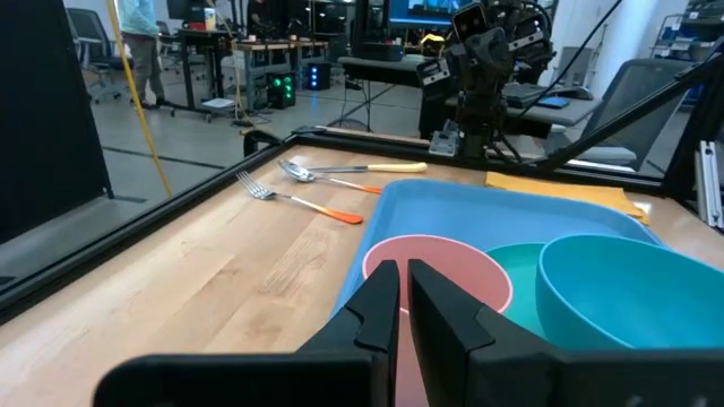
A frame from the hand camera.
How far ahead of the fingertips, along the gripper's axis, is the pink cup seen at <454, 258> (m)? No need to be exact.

Looks like 0.10 metres.

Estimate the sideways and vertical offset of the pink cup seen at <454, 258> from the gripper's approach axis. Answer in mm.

You'd move 43 millimetres right and 49 millimetres down.

